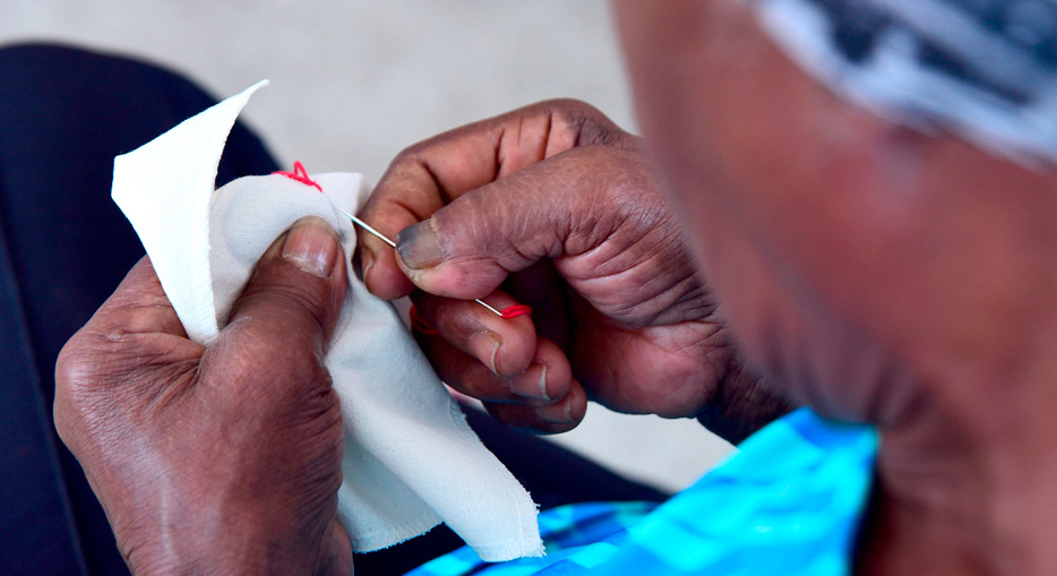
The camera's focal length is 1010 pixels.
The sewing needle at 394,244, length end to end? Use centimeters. Around 5.4 cm
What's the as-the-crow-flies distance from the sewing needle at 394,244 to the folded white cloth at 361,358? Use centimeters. Around 3.2 cm
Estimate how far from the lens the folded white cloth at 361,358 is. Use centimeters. Around 26.5 cm
